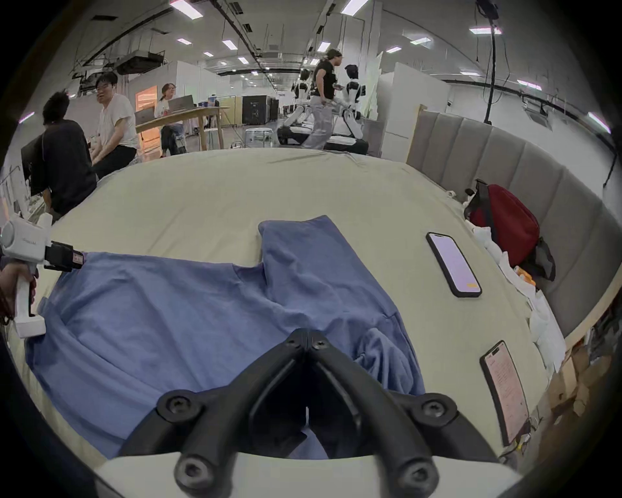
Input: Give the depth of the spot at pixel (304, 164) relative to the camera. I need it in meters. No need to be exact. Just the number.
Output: 0.61
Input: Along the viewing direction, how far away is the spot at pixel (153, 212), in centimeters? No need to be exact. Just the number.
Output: 32
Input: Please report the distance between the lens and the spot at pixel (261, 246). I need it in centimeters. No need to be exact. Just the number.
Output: 27
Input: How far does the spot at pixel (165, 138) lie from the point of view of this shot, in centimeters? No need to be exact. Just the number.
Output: 162
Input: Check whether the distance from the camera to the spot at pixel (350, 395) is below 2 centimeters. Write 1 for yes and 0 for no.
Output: 0
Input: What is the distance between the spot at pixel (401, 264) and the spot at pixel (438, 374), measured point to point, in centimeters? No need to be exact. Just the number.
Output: 17
